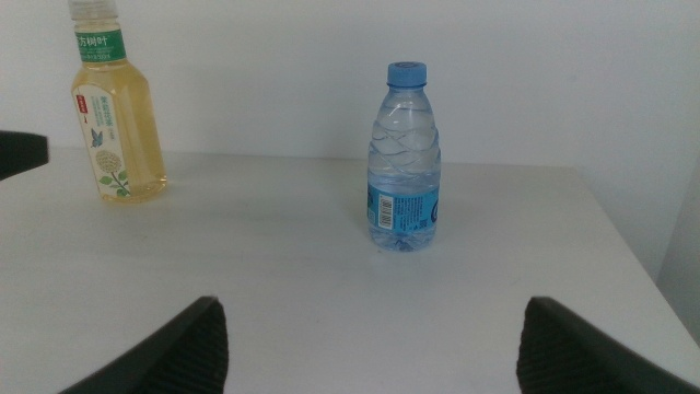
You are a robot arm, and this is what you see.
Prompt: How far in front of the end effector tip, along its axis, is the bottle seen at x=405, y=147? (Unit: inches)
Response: Approx. 12 in.

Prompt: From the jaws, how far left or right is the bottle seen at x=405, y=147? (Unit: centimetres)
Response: Roughly 4 cm to the right for the bottle seen at x=405, y=147.

